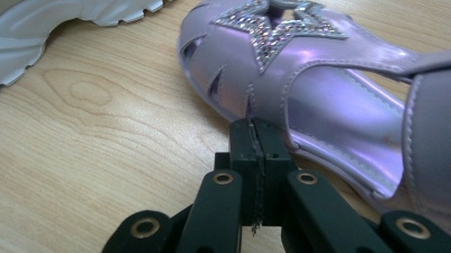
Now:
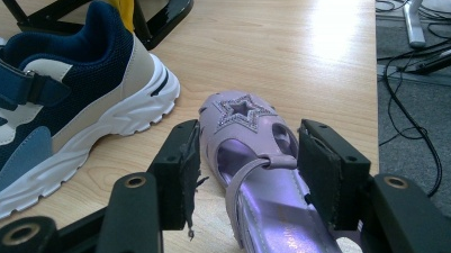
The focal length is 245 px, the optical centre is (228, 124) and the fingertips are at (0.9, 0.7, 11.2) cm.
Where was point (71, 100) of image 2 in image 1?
out of view
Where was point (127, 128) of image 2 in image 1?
[107, 14]
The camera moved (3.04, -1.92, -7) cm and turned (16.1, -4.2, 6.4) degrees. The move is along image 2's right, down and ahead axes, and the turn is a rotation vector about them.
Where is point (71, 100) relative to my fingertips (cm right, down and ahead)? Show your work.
Match in image 1: out of view, so can't triangulate
Depth by eye: about 18.5 cm
Right of the camera = (x - centre x) * depth / focal length = (71 - 228) * 18.5 / 245 = -11.9 cm
Down from the camera = (y - centre y) * depth / focal length = (100 - 124) * 18.5 / 245 = -1.8 cm
Offset = (right, down, depth) - fingertips = (-11.9, -1.8, 18.5) - (0.9, 0.7, 11.2) = (-12.8, -2.5, 7.3) cm
Is that point where the fingertips would close? no
